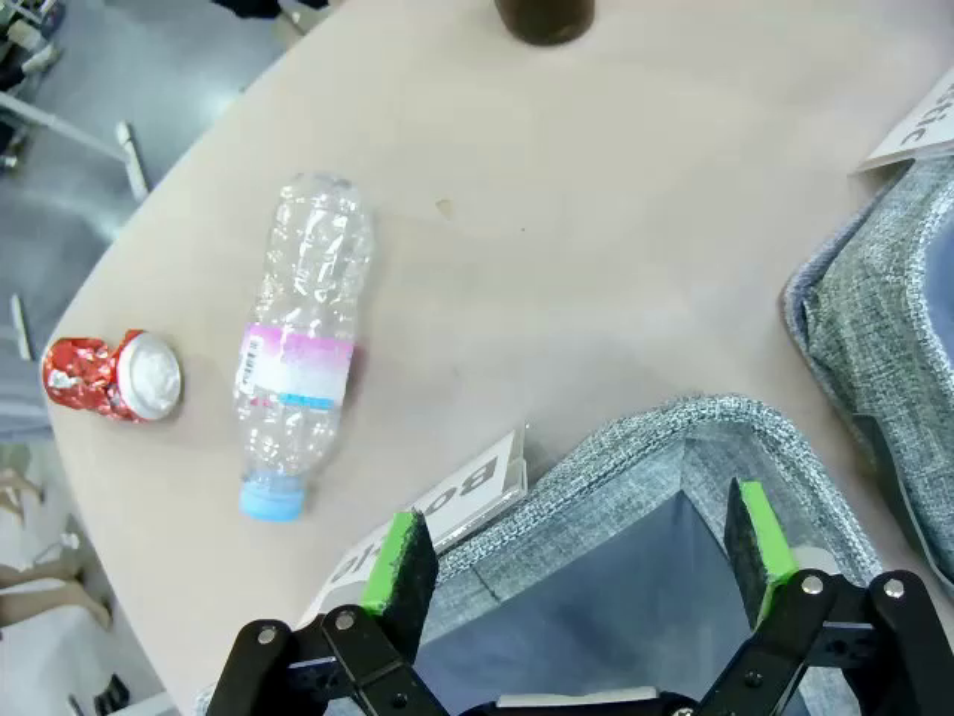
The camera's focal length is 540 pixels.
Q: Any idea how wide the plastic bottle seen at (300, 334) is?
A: approximately 53 mm
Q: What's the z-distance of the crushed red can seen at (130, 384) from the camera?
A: approximately 278 mm
